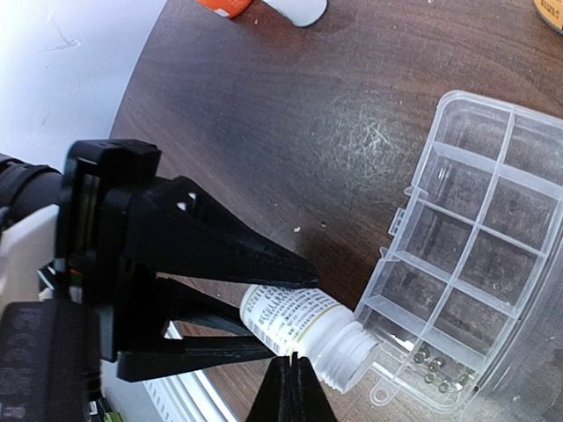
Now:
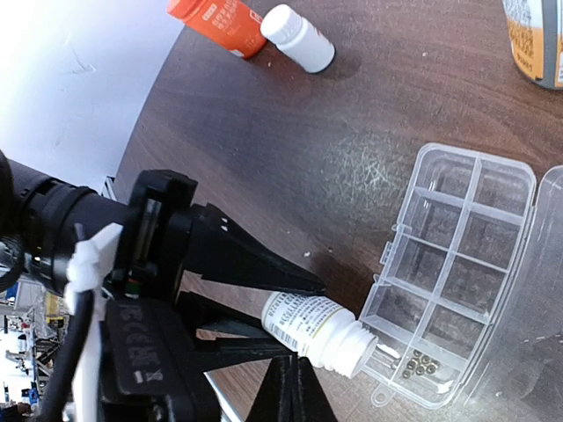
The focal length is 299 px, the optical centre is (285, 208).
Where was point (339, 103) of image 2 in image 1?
[333, 57]
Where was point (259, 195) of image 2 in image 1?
[245, 163]
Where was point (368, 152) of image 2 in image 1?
[366, 110]
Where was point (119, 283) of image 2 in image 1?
[62, 274]
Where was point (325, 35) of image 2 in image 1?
out of view
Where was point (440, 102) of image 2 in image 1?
[450, 52]
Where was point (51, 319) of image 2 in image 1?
hidden
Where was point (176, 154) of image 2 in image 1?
[160, 124]
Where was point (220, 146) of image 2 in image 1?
[204, 112]
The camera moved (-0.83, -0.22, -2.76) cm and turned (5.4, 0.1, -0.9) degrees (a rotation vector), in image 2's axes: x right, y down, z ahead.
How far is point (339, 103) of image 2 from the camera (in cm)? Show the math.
In image 1: (333, 57)
Lens distortion: too large to triangulate
Depth by eye ≈ 21.1 cm
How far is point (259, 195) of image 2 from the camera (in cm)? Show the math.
In image 1: (245, 163)
Lens distortion: small
Corrected for the turn = (245, 163) rotated by (-5.4, -0.1, 0.9) degrees = (245, 191)
Shift in x = 245 − 259 = -14 px
Pixels from centre = 245 − 285 = -40 px
Depth = (focal length × move right − pixels from centre × move ahead) ÷ shift = (299 × (-0.83) − (-40) × (-2.76)) ÷ (-14) = (-248.17 − 110.4) ÷ (-14) = -358.57 ÷ (-14) = 25.6 cm
